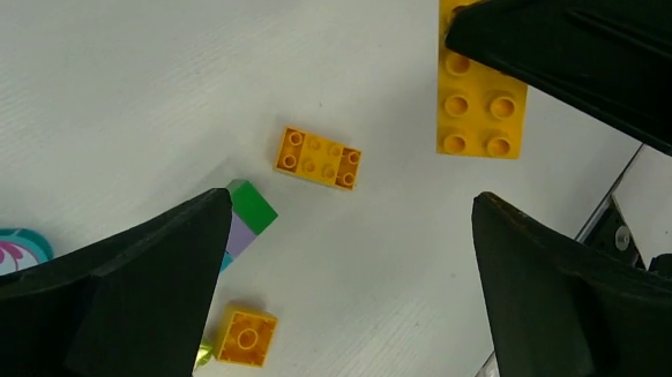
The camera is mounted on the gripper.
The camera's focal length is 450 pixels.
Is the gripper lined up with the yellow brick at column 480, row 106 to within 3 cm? No.
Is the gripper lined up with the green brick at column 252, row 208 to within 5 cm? No.
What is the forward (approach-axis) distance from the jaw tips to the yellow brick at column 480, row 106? 28 mm forward.
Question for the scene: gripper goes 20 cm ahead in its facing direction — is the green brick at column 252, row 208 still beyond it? No.
